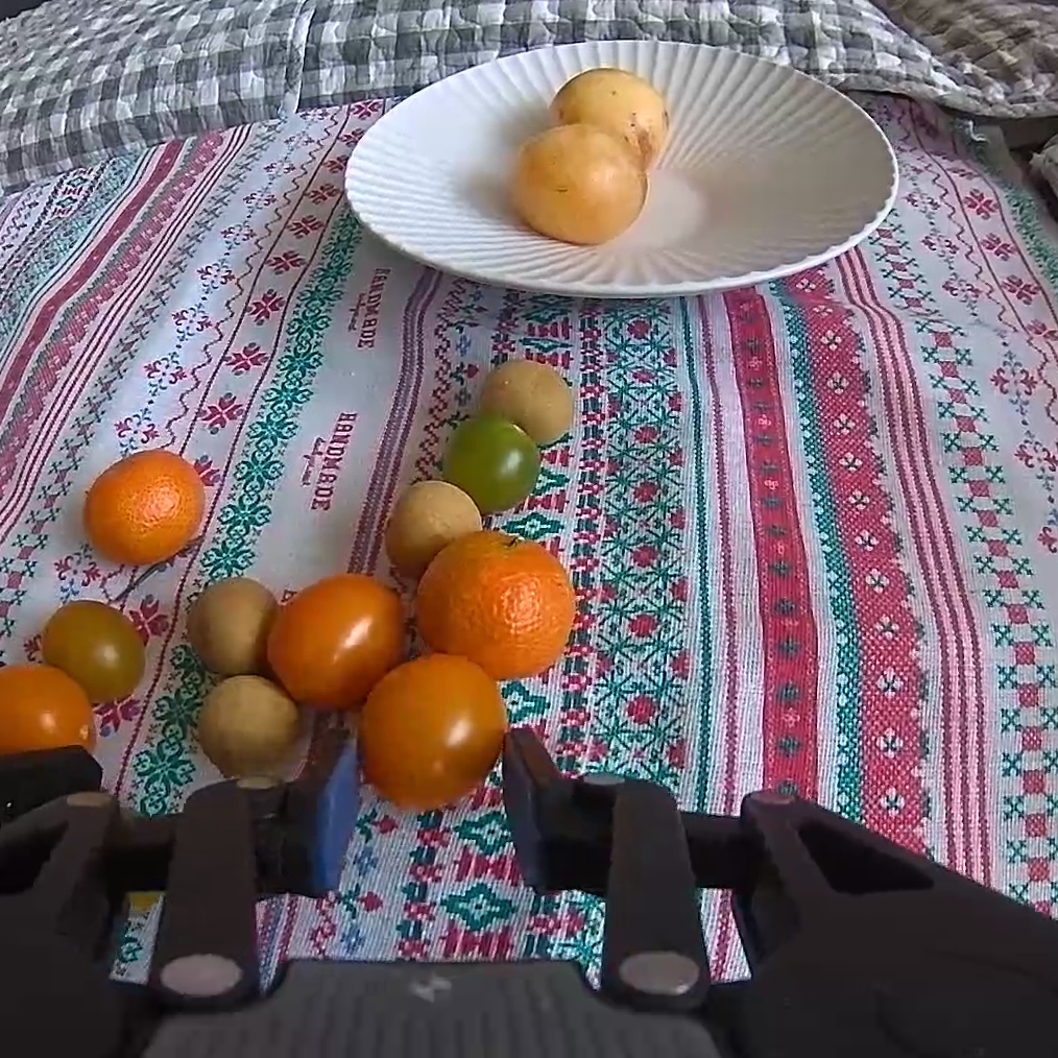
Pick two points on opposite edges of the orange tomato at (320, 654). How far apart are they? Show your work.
Actual size: about 3.5 cm
Opposite edges: (287, 692), (383, 585)
Size in the image = sqrt((383 - 287)^2 + (692 - 585)^2) = 144 px
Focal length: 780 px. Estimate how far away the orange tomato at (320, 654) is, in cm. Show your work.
Depth = focal length * actual size / size in the image = 780 * 3.5 / 144 = 19.0 cm
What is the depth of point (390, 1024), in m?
0.052
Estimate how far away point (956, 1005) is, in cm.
4.4
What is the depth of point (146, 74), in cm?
39.6
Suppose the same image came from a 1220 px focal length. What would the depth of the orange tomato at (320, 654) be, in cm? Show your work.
Depth = focal length * actual size / size in the image = 1220 * 3.5 / 144 = 29.7 cm
